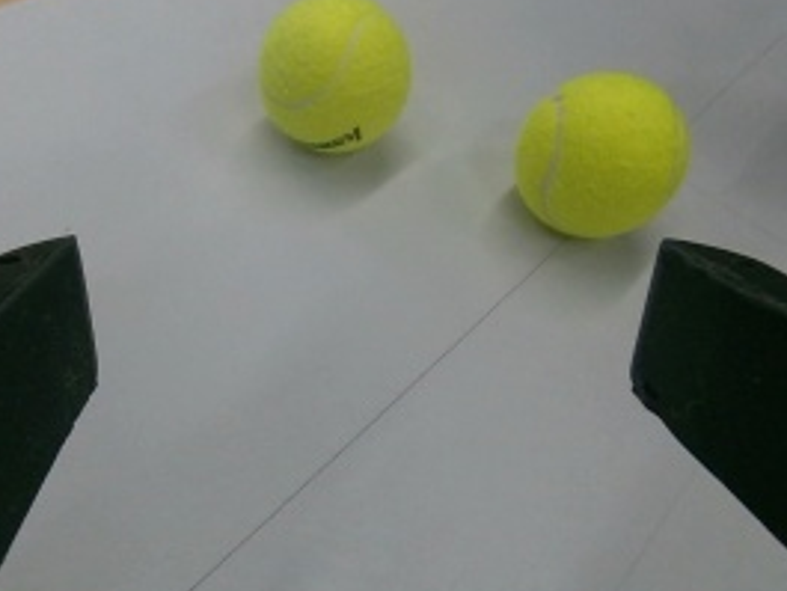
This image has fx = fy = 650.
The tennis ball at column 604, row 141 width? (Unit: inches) 2.5
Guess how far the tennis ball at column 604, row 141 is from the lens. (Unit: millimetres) 238
